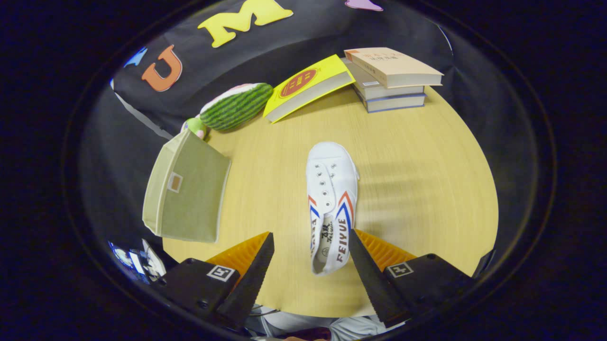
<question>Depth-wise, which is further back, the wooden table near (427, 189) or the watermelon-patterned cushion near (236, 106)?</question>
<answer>watermelon-patterned cushion</answer>
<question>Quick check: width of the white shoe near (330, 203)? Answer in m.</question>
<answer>0.068</answer>
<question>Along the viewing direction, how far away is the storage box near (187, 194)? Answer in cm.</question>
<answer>25.7</answer>
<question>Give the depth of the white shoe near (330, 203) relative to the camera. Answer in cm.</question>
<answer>21.0</answer>
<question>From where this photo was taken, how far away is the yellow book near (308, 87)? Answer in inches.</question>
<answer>12.4</answer>
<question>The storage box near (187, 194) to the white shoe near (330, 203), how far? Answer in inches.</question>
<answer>11.9</answer>
